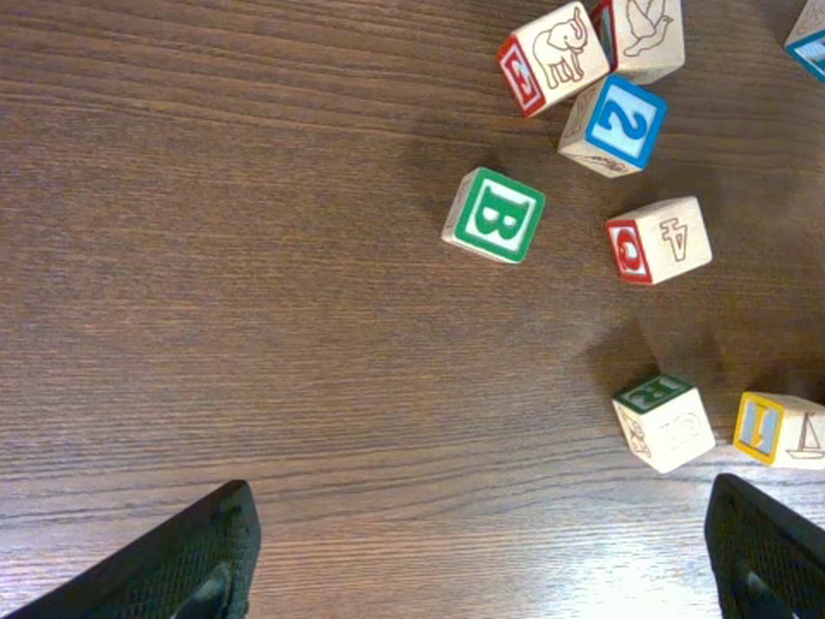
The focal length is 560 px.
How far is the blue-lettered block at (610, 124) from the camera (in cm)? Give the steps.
True size: about 3.8 cm
Edges: (573, 106), (653, 146)
Size in pixels = sqrt((653 - 573)^2 + (146 - 106)^2) = 89 px
Distance = focal length * true size / size in pixels = 560 * 3.8 / 89 = 23.9 cm
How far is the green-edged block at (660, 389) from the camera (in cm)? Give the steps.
True size: about 2.9 cm
Edges: (626, 405), (682, 380)
Size in pixels = sqrt((682 - 626)^2 + (405 - 380)^2) = 61 px
Distance = focal length * true size / size in pixels = 560 * 2.9 / 61 = 26.6 cm
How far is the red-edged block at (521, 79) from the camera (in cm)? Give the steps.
True size: about 2.9 cm
Edges: (505, 44), (536, 111)
Size in pixels = sqrt((536 - 505)^2 + (111 - 44)^2) = 74 px
Distance = focal length * true size / size in pixels = 560 * 2.9 / 74 = 21.9 cm
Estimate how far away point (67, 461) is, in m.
0.220
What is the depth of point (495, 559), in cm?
26.7
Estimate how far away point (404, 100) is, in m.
0.235
